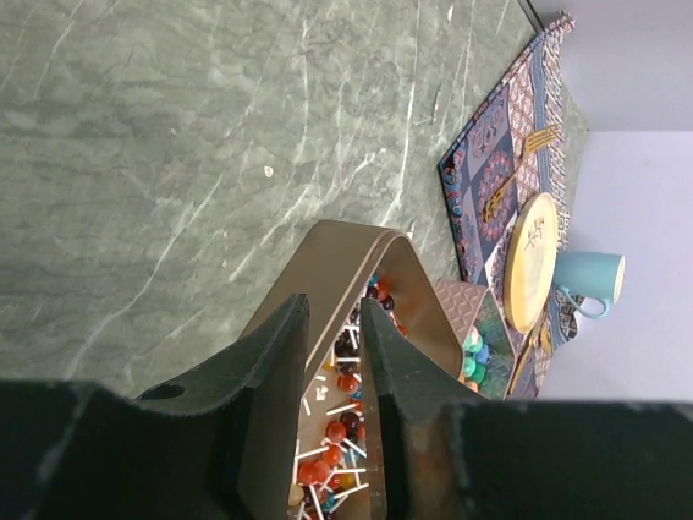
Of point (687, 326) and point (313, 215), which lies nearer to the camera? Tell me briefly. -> That would be point (313, 215).
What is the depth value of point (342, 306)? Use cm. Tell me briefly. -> Depth: 26.0cm.
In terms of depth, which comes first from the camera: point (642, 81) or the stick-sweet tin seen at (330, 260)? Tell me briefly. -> That would be the stick-sweet tin seen at (330, 260).
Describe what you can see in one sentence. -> My dark gripper is over a brown tin of lollipops on a grey marbled surface, with a patterned cloth, a yellow plate, a golden fork and a mug off to the right.
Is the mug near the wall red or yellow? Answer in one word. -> Blue
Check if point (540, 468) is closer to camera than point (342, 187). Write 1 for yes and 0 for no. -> 1
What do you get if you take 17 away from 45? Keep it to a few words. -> You get 28.
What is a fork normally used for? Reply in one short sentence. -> It is used for picking up and eating food.
